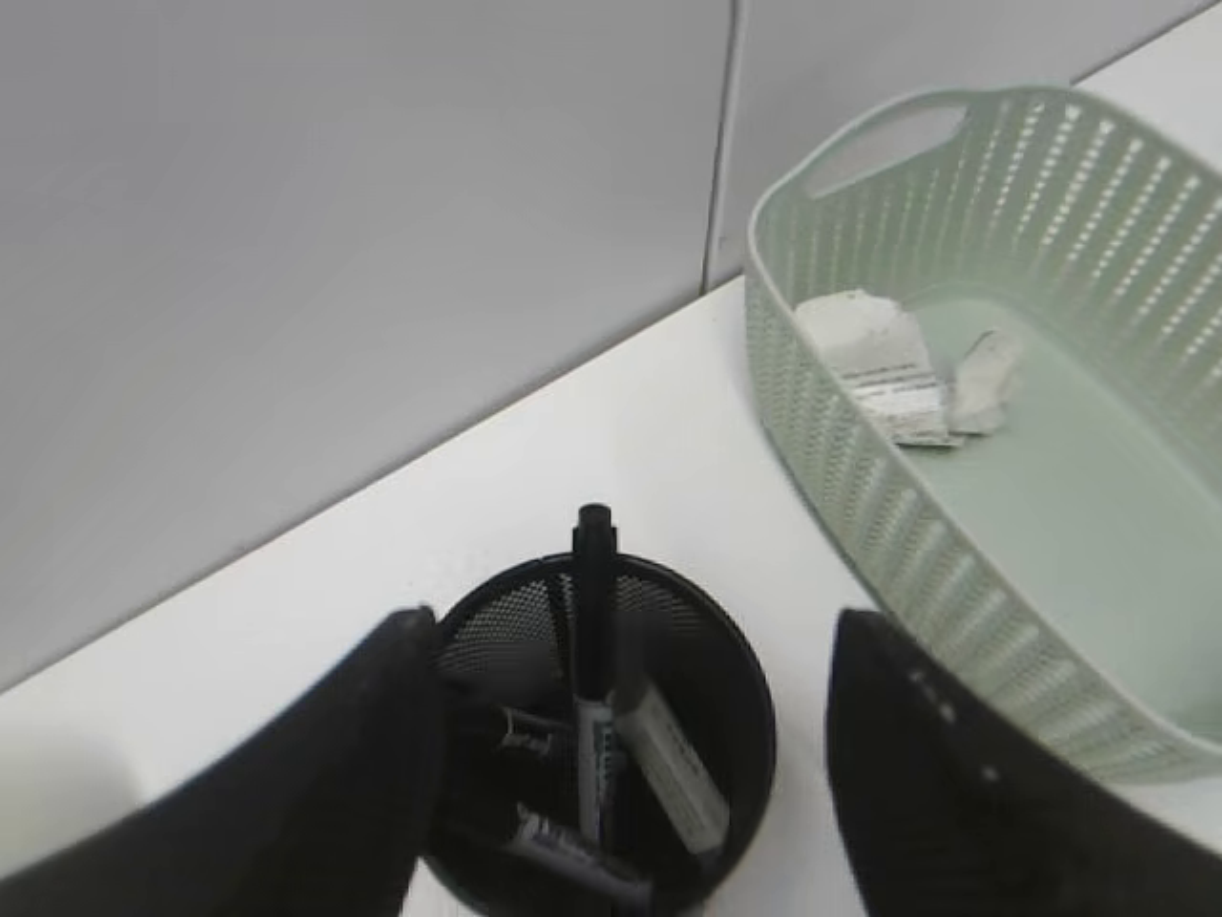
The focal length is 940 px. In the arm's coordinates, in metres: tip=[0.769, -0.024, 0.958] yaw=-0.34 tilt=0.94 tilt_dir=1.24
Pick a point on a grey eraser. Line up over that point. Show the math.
Grey eraser: pixel (673, 767)
Spot straight below the gripper: (631, 836)
Gap right in the picture ~ 0.009 m
Gap up in the picture ~ 0.013 m
Picture right, in the arm's axes = (cos(yaw), sin(yaw)) = (cos(-0.34), sin(-0.34)) = (0.943, -0.333)
Picture up, in the arm's axes = (-sin(yaw), cos(yaw)) = (0.333, 0.943)
Move = gap right * picture right + gap up * picture up = 0.009 * (0.943, -0.333) + 0.013 * (0.333, 0.943) = (0.013, 0.009) m
Target = tip + move = (0.769, -0.024) + (0.013, 0.009) = (0.782, -0.015) m
Distance to move = sqrt(0.013**2 + 0.009**2) = 0.016 m
Lined up to begin with (within 0.02 m)? 0.016 < 0.02, so yes
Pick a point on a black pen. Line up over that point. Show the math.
Black pen: pixel (590, 650)
Spot straight below the gripper: (631, 836)
Gap right in the picture ~ -0.009 m
Gap up in the picture ~ 0.037 m
Picture right, in the arm's axes = (cos(yaw), sin(yaw)) = (cos(-0.34), sin(-0.34)) = (0.943, -0.333)
Picture up, in the arm's axes = (-sin(yaw), cos(yaw)) = (0.333, 0.943)
Move = gap right * picture right + gap up * picture up = -0.009 * (0.943, -0.333) + 0.037 * (0.333, 0.943) = (0.004, 0.038) m
Target = tip + move = (0.769, -0.024) + (0.004, 0.038) = (0.773, 0.014) m
Distance to move = sqrt(0.004**2 + 0.038**2) = 0.038 m
Lined up to begin with (within 0.02 m)? 0.038 >= 0.02, so no
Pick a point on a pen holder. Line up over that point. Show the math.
Pen holder: pixel (736, 658)
Spot straight below the gripper: (631, 836)
Gap right in the picture ~ 0.024 m
Gap up in the picture ~ 0.035 m
Picture right, in the arm's axes = (cos(yaw), sin(yaw)) = (cos(-0.34), sin(-0.34)) = (0.943, -0.333)
Picture up, in the arm's axes = (-sin(yaw), cos(yaw)) = (0.333, 0.943)
Move = gap right * picture right + gap up * picture up = 0.024 * (0.943, -0.333) + 0.035 * (0.333, 0.943) = (0.034, 0.025) m
Target = tip + move = (0.769, -0.024) + (0.034, 0.025) = (0.803, 0.001) m
Distance to move = sqrt(0.034**2 + 0.025**2) = 0.042 m
Lined up to begin with (within 0.02 m)? 0.042 >= 0.02, so no
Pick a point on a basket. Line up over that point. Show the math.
Basket: pixel (1068, 593)
Spot straight below the gripper: (631, 836)
Gap right in the picture ~ 0.148 m
Gap up in the picture ~ 0.091 m
Picture right, in the arm's axes = (cos(yaw), sin(yaw)) = (cos(-0.34), sin(-0.34)) = (0.943, -0.333)
Picture up, in the arm's axes = (-sin(yaw), cos(yaw)) = (0.333, 0.943)
Move = gap right * picture right + gap up * picture up = 0.148 * (0.943, -0.333) + 0.091 * (0.333, 0.943) = (0.170, 0.037) m
Target = tip + move = (0.769, -0.024) + (0.170, 0.037) = (0.939, 0.013) m
Distance to move = sqrt(0.170**2 + 0.037**2) = 0.174 m
Lined up to begin with (within 0.02 m)? 0.174 >= 0.02, so no
